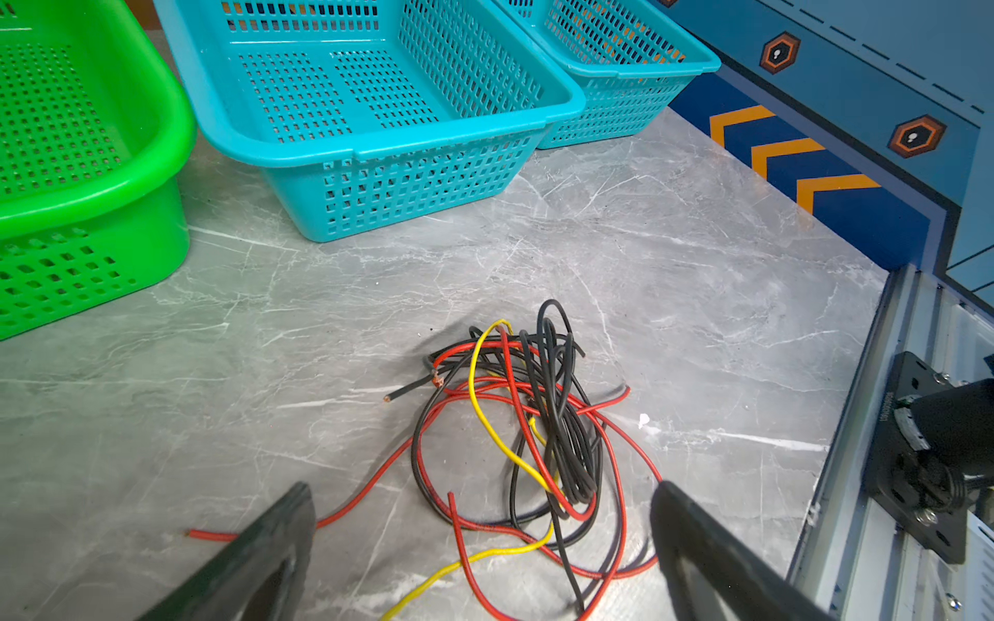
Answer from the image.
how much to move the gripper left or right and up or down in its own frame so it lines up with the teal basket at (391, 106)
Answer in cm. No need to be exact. 10 cm left and 10 cm up
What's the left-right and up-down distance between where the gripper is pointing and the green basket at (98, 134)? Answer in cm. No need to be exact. 31 cm left and 8 cm up
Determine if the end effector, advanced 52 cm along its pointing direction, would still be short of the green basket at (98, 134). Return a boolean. false
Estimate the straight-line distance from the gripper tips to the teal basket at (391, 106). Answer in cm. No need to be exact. 40 cm
